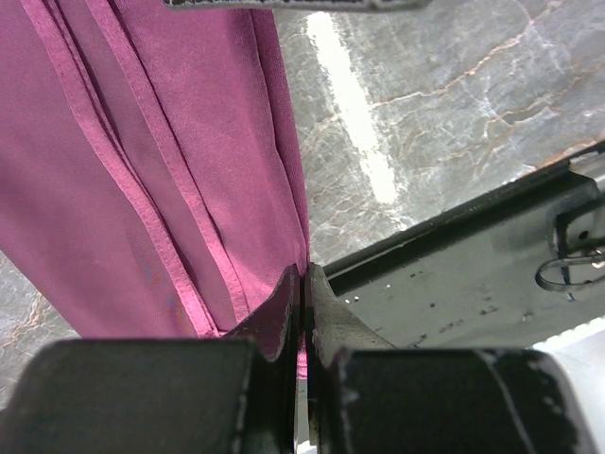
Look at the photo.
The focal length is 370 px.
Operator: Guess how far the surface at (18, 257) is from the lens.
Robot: about 17.6 cm
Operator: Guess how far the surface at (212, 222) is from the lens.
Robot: about 18.0 cm
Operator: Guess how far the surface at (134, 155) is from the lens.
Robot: about 16.3 cm
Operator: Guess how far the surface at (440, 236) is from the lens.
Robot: about 21.3 cm
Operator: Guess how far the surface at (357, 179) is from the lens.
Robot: about 18.9 cm
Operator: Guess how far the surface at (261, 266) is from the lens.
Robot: about 19.3 cm
